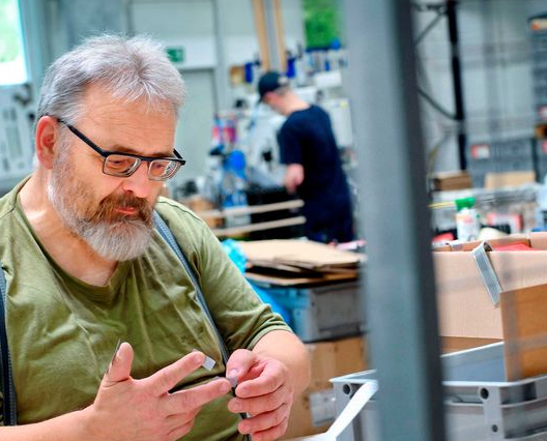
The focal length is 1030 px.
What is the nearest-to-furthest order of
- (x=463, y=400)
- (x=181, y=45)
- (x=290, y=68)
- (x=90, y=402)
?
(x=463, y=400), (x=90, y=402), (x=290, y=68), (x=181, y=45)

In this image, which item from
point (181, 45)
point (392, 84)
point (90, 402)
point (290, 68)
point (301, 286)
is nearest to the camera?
point (392, 84)

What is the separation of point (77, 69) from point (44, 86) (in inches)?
4.5

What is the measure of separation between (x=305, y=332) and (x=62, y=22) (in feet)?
21.4

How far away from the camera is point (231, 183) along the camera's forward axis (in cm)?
730

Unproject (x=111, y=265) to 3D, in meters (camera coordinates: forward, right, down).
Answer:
(1.86, -0.29, 0.08)

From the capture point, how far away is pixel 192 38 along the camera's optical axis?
33.0ft

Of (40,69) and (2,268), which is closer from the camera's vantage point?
(2,268)

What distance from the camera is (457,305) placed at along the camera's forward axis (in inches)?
56.0

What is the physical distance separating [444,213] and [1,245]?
220 centimetres

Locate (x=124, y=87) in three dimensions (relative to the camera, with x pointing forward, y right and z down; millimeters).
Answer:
(1802, -260, -233)

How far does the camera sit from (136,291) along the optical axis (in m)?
1.85

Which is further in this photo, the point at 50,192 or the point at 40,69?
the point at 40,69

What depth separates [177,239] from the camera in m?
2.00

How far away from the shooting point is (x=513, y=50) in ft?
3.51

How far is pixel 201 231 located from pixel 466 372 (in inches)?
35.5

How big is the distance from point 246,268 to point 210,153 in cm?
431

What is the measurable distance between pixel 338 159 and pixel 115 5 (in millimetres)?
4244

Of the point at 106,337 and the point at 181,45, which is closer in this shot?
the point at 106,337

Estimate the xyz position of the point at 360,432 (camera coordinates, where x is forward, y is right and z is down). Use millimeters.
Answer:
(1260, 106, 259)

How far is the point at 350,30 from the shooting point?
0.69 meters

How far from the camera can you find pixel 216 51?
401 inches

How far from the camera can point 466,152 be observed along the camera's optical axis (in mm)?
1216
